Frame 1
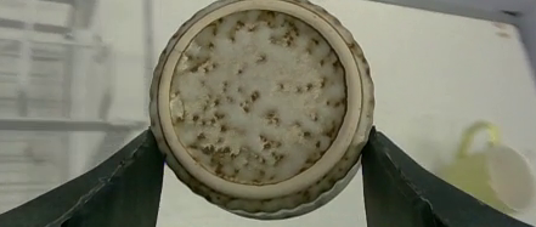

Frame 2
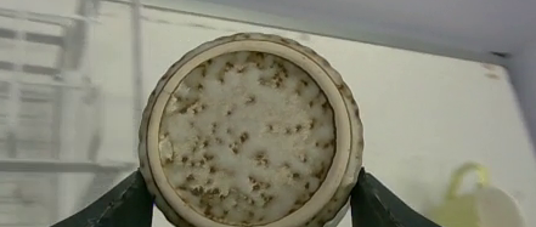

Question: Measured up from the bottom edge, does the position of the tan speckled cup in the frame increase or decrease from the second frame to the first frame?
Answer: increase

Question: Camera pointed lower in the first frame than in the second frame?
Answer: yes

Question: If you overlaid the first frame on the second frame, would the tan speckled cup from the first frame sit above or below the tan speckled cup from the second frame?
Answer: above

